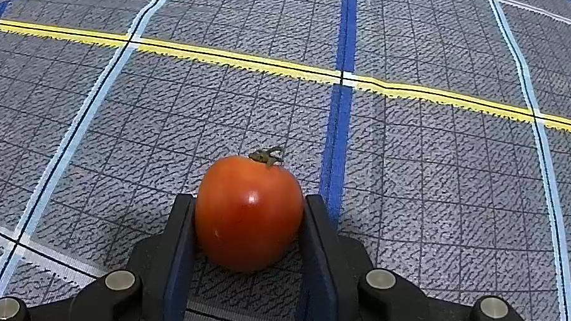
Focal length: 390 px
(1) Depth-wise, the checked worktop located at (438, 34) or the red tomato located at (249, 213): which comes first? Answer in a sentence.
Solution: When the checked worktop located at (438, 34) and the red tomato located at (249, 213) are compared by distance to the camera, the closer is the red tomato.
